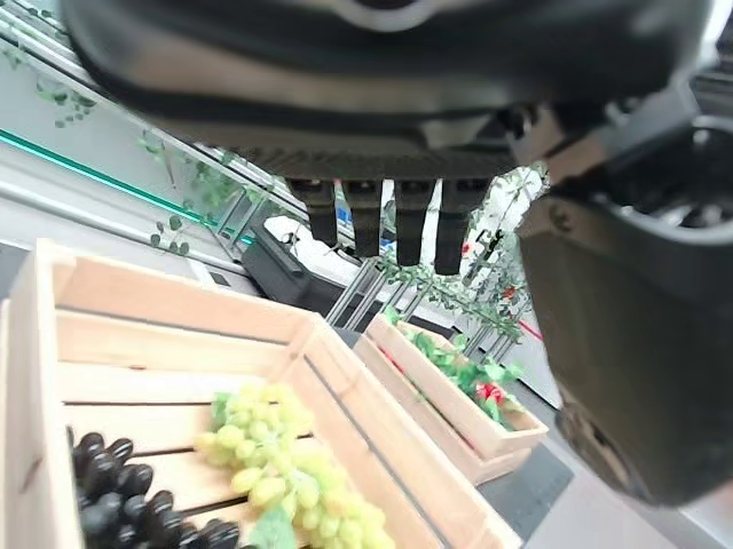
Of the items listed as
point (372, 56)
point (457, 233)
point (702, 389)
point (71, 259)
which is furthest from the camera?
point (71, 259)

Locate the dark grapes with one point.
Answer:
(115, 492)

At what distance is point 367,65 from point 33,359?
0.29m

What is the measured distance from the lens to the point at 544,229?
0.220 feet

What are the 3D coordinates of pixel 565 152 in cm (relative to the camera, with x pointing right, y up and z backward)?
(3.1, 2.3, -6.1)

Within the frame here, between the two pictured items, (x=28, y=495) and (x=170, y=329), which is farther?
(x=170, y=329)

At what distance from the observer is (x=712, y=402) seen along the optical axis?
2.73 inches

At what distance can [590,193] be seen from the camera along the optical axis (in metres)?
0.06

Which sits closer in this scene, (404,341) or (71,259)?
(71,259)

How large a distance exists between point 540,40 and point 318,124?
3.2 cm

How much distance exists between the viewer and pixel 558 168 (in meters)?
0.06

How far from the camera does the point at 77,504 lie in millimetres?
231

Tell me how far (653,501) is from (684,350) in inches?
2.45

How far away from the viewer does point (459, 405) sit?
65.4cm

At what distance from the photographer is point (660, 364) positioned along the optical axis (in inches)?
2.39

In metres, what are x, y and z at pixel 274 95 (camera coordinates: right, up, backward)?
(-0.016, 0.028, -0.050)

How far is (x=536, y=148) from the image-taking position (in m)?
0.06

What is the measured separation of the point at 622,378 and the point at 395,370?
2.304 ft
